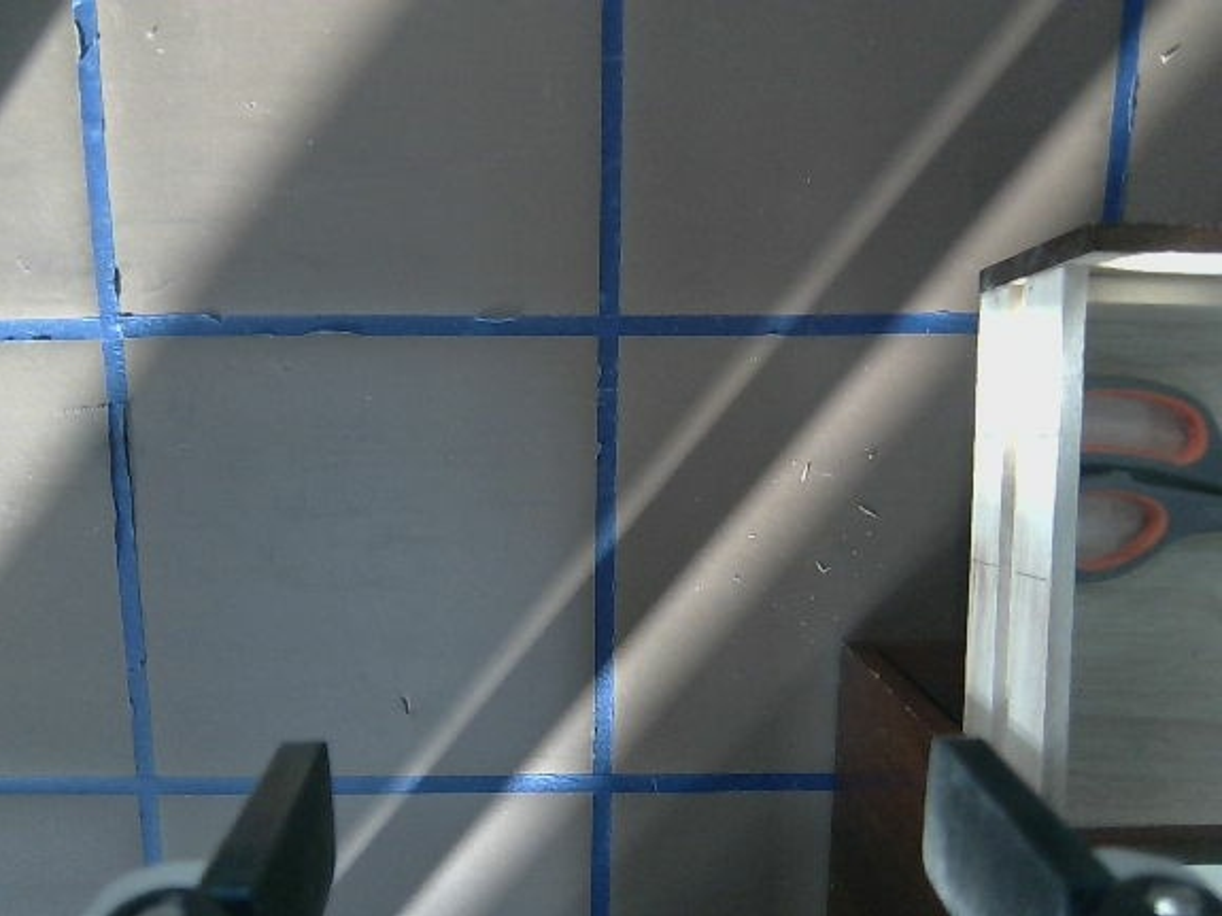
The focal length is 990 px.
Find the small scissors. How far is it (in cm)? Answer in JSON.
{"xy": [1148, 436], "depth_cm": 36.9}
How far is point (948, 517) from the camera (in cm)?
49.4
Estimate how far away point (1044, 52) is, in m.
0.45
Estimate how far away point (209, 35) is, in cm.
44.7
